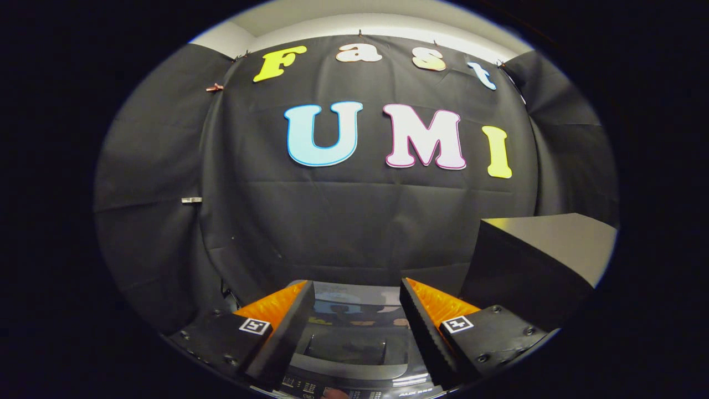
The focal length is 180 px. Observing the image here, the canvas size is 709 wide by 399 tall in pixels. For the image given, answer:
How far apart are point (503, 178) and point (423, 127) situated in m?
0.491

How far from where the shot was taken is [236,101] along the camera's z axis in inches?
23.69

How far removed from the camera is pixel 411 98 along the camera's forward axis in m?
0.628

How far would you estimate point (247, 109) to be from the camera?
614mm

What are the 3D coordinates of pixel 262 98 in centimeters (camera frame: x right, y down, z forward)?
(-45.3, -58.6, 60.9)

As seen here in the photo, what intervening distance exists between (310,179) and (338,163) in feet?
0.419

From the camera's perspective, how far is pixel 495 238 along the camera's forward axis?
0.222 m

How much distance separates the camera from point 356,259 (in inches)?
28.15

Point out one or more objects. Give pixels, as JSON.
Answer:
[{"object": "control panel", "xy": [332, 388]}, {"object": "black box", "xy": [532, 266]}, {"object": "recessed handle", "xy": [345, 349]}]

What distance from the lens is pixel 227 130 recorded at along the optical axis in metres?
0.624

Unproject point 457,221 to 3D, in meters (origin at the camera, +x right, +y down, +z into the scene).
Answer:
(0.428, 0.073, 0.700)

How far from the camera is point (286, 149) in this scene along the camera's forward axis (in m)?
0.649

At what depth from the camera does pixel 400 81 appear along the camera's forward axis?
613 mm

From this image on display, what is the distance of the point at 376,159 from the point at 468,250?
632 mm

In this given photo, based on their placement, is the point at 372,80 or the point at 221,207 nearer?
the point at 372,80

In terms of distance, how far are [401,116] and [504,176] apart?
594 millimetres

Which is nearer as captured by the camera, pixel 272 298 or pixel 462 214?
pixel 272 298
